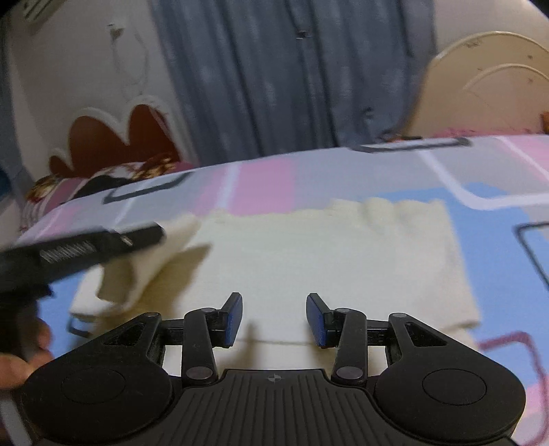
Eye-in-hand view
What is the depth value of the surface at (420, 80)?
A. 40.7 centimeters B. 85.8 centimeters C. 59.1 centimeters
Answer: B. 85.8 centimeters
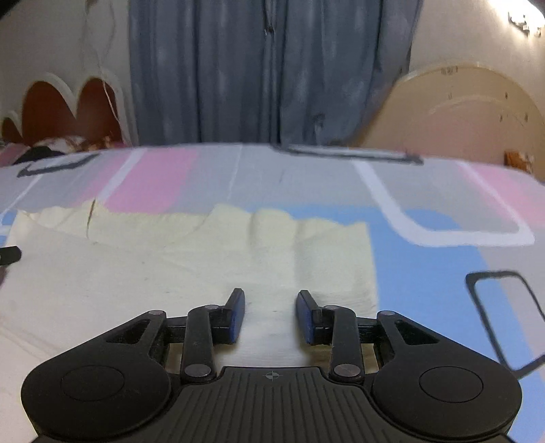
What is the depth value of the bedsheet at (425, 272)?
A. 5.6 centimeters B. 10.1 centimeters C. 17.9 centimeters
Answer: C. 17.9 centimeters
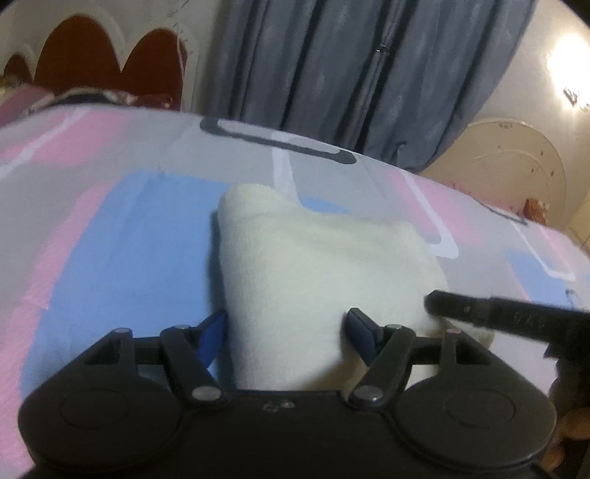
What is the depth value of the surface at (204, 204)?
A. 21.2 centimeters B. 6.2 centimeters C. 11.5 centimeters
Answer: A. 21.2 centimeters
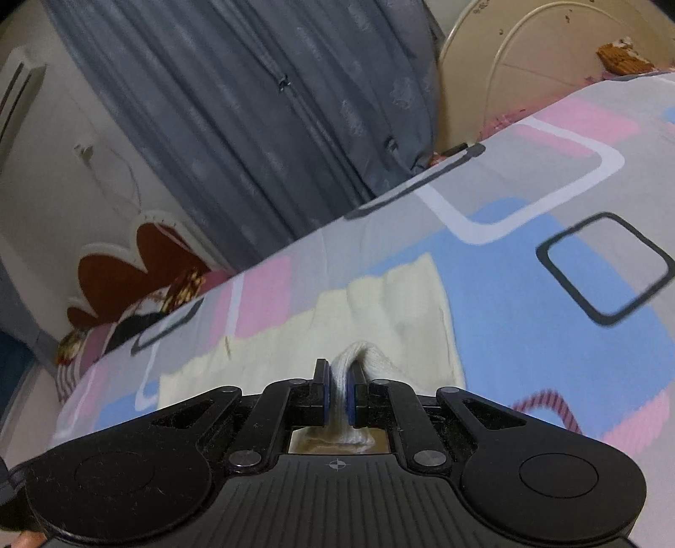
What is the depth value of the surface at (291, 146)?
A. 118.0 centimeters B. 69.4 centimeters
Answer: A. 118.0 centimeters
